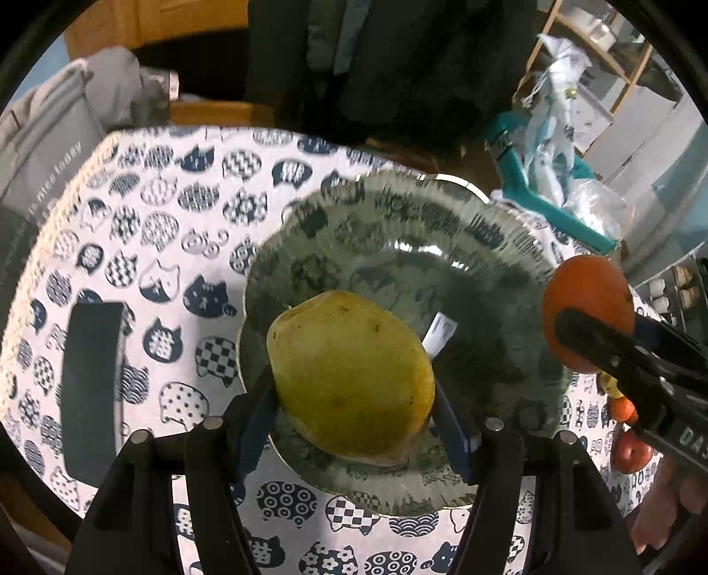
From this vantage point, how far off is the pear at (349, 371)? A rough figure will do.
8 centimetres

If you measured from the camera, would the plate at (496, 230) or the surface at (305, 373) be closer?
The surface at (305, 373)

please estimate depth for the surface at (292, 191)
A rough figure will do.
23 centimetres

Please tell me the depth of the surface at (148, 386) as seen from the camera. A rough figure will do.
16 centimetres

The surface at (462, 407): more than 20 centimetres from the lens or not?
No

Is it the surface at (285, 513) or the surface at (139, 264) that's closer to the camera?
The surface at (285, 513)

